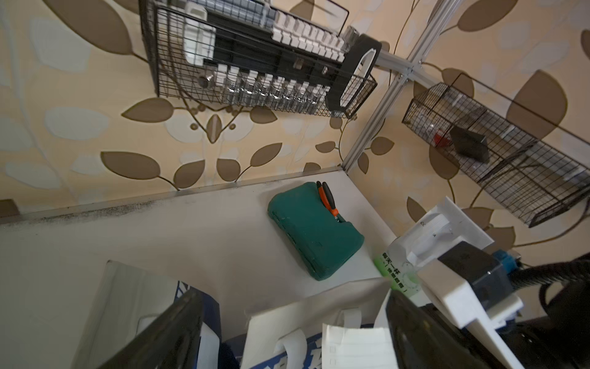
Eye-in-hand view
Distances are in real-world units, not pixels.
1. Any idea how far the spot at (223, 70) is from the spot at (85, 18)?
Around 212 mm.
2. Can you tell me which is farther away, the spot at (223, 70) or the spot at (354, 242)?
The spot at (354, 242).
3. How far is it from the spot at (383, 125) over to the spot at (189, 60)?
Around 742 mm.
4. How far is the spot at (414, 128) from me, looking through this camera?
Around 581 mm.
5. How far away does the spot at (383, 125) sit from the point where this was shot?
Around 804 mm.
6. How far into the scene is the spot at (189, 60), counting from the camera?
Around 233 mm.
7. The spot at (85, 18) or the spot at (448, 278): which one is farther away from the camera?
The spot at (85, 18).
